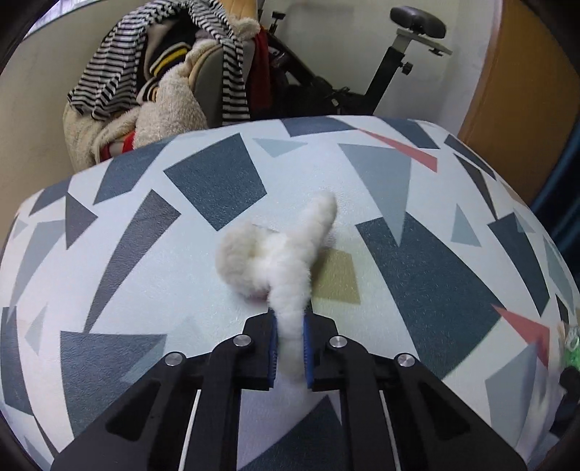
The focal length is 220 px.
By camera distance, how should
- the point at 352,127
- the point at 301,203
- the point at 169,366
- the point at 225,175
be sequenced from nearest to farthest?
the point at 169,366 < the point at 301,203 < the point at 225,175 < the point at 352,127

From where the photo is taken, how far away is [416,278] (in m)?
0.150

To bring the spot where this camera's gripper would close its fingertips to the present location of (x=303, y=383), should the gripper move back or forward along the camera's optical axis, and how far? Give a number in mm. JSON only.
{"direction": "back", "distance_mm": 23}

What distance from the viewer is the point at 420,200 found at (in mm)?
203

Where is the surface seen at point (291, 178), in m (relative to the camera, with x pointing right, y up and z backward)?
(0.003, 0.061, -0.212)

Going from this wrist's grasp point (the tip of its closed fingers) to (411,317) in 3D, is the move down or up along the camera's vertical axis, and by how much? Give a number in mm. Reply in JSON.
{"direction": "down", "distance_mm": 19}

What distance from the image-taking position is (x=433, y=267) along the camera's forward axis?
0.155m

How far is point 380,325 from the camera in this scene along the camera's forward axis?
5.08 inches

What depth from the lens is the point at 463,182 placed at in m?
0.236

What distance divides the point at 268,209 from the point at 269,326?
115 mm

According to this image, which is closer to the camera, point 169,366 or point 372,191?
point 169,366

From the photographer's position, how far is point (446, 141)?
31.5 cm

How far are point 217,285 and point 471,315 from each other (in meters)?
0.198

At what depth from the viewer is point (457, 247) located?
0.168 m

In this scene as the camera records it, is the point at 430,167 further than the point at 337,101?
No

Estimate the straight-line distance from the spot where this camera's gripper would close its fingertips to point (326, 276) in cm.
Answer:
3.5

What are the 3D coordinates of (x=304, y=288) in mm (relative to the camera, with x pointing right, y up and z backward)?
(8, -24, -108)

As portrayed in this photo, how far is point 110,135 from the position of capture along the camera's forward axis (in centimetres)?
37.6

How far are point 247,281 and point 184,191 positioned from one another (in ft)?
0.425

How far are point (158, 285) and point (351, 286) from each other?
5.38 inches

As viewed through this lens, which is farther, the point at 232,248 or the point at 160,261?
the point at 160,261

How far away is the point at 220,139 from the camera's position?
0.852 ft

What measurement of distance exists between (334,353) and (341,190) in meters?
0.163

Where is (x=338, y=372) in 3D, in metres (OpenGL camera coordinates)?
(0.017, -0.045, -0.065)

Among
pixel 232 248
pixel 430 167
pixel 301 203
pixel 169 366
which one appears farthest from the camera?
pixel 430 167

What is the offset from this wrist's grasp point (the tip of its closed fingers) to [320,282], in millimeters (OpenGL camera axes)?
(22, 7, -17)

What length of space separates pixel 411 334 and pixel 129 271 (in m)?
0.213
